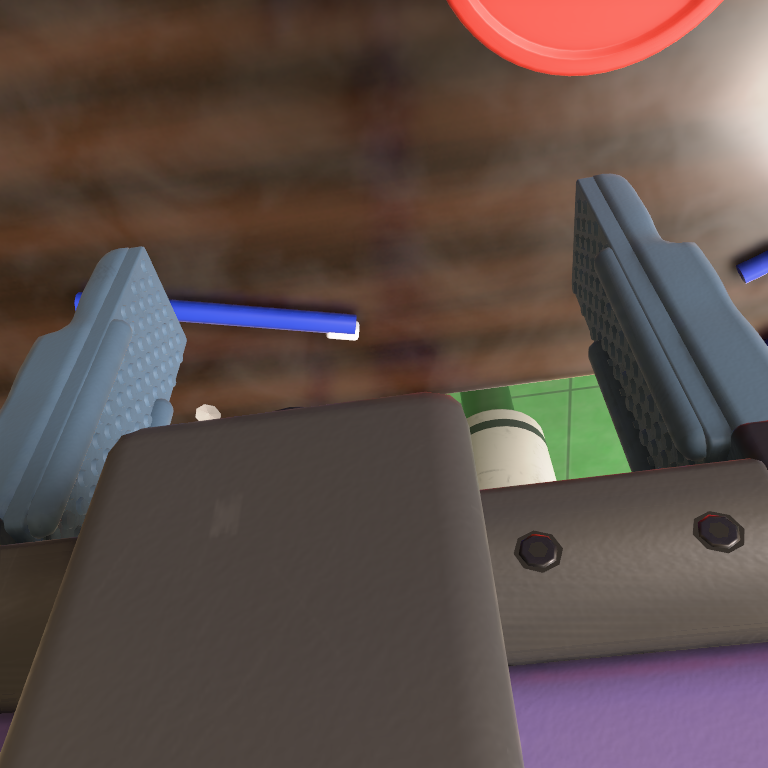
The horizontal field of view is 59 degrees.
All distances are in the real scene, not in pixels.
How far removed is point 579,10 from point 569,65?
0.01 metres

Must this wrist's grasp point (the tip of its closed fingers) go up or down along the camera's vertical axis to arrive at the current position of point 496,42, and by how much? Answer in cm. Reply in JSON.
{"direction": "up", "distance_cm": 7.2}

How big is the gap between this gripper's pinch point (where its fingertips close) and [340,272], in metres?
0.16

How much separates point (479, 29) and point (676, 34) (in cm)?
5.7

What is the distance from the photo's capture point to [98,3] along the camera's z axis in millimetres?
239

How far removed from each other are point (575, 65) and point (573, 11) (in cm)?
1.4

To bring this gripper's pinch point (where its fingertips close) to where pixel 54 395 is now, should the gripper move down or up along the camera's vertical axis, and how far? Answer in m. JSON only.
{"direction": "down", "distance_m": 0.029}

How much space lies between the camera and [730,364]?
0.314ft

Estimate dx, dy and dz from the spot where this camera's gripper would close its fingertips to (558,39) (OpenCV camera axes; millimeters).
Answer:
(55, -73, 41)

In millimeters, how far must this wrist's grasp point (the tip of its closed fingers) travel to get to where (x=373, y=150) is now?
138

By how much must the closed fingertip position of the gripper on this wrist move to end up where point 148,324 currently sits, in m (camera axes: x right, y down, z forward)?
(-0.047, 0.014, -0.009)

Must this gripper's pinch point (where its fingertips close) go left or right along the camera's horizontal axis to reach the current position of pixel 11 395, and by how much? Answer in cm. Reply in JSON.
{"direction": "left", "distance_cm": 6.0}

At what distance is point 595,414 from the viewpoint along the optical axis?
1.42m

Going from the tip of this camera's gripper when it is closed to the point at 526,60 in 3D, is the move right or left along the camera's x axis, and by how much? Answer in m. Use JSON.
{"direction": "right", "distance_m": 0.046}

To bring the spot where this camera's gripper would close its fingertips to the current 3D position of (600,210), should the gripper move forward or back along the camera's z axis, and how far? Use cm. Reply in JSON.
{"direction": "back", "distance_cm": 2.4}

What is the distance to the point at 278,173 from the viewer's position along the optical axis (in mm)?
282

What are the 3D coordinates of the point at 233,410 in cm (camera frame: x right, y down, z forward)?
(-8.3, 1.5, 37.0)

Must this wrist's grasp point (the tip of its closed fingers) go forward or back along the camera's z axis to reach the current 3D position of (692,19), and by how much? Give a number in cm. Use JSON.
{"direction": "forward", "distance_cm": 3.7}

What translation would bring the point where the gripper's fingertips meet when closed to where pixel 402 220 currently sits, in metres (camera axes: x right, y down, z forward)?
(0.013, -0.045, 0.141)

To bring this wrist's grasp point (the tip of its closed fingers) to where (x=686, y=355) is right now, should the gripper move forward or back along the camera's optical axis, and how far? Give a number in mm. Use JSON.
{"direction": "back", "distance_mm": 56}
